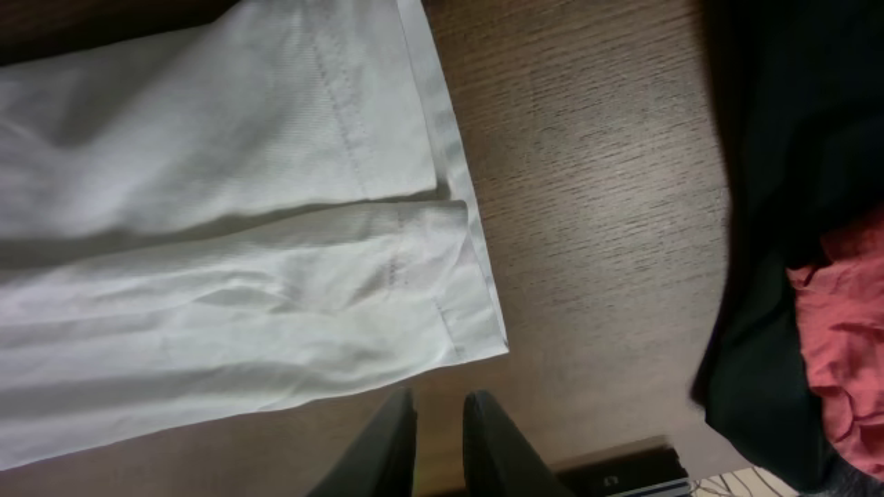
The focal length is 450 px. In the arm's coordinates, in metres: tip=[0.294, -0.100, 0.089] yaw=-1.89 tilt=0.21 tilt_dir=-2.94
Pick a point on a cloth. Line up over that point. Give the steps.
Cloth: at (246, 269)
Where the gripper would land: (412, 192)
Gap right in the image ≈ -0.071 m
Gap up in the image ≈ -0.034 m
Image right, in the arm's axes = (cos(yaw), sin(yaw)) = (cos(-1.89), sin(-1.89)) = (-0.314, -0.949)
Image up, in the arm's axes = (-sin(yaw), cos(yaw)) = (0.949, -0.314)
Move = gap right * image right + gap up * image up = -0.071 * (-0.314, -0.949) + (-0.034) * (0.949, -0.314) = (-0.010, 0.078) m
Goal = tip + move = (0.294, -0.100) + (-0.010, 0.078) = (0.284, -0.022) m
Distance to move = sqrt((-0.010)^2 + 0.078^2) = 0.079 m
Lined up before the move (within 0.02 m)? 0.079 >= 0.02, so no
